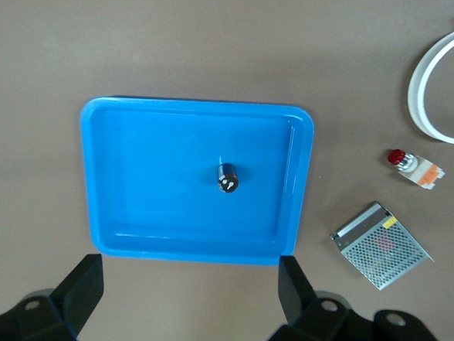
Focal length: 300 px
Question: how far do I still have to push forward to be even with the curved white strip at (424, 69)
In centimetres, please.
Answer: 25.9 centimetres

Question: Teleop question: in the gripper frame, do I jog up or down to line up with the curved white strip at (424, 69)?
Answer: up

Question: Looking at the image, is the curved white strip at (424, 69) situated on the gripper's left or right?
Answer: right

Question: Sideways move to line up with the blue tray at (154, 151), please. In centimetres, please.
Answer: left by 7.5 centimetres

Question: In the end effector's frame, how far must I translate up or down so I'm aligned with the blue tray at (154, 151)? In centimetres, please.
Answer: up by 4.6 centimetres

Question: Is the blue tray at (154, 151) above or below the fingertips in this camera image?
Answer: above

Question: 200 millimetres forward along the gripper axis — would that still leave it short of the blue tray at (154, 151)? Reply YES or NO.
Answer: YES

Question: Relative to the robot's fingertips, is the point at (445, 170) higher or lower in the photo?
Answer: higher

